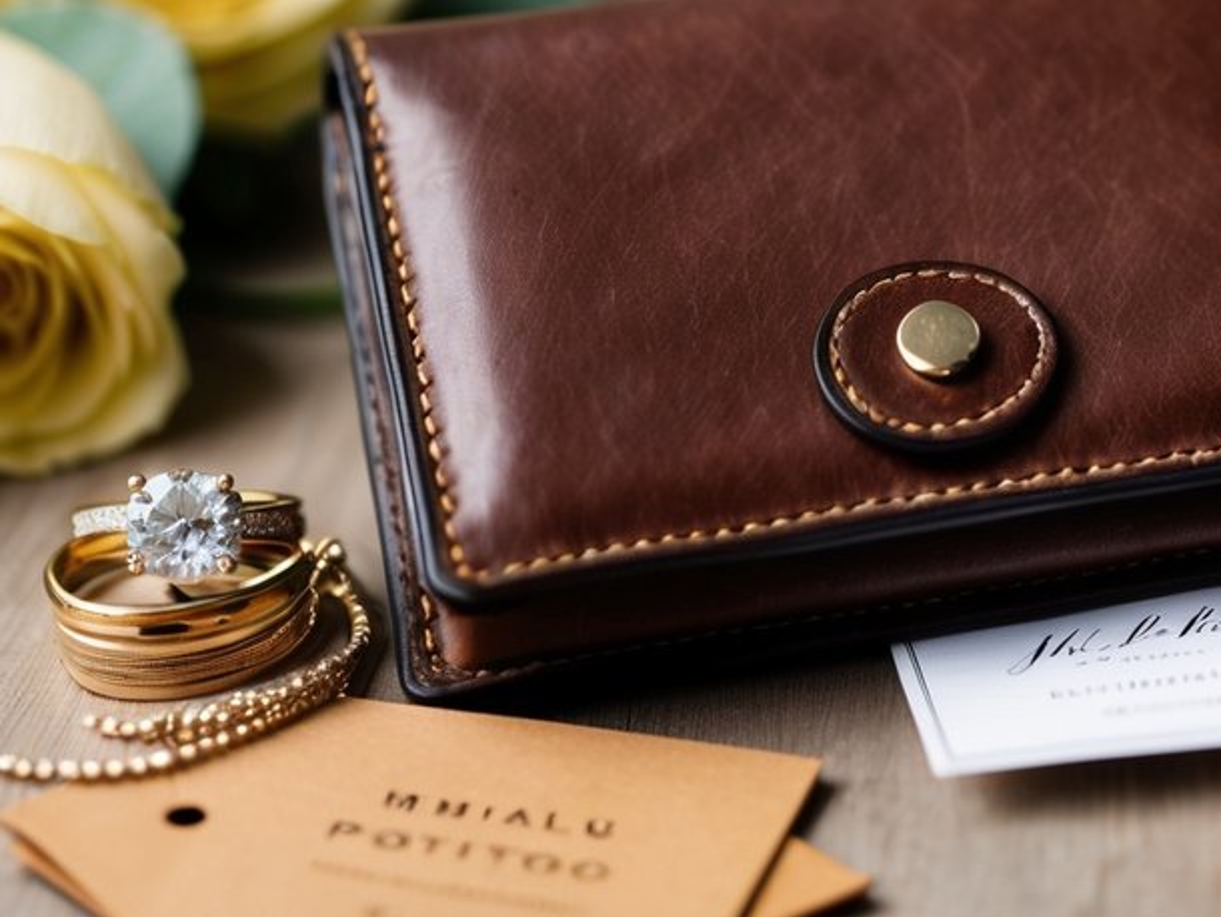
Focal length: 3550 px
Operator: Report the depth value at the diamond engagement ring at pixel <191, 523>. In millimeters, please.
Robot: 335 mm
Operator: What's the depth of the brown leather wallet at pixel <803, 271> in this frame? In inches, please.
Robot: 13.3 in
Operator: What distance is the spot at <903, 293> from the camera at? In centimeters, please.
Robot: 33.7 cm
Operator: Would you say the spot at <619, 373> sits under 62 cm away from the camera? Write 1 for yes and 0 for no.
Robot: 1
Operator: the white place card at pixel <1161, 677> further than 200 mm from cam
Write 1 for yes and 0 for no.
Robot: 1
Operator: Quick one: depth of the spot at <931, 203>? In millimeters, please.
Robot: 345 mm
